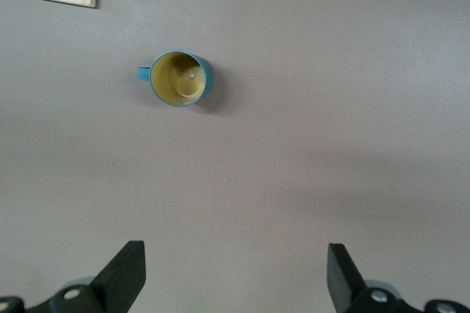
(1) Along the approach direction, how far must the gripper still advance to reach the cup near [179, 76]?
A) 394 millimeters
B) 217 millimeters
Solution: A
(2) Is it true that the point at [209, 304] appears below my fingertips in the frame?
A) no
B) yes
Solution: B
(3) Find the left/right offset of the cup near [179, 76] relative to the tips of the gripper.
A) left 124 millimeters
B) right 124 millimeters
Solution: A
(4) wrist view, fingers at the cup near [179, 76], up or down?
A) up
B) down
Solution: A
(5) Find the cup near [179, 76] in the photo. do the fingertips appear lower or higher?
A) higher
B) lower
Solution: B
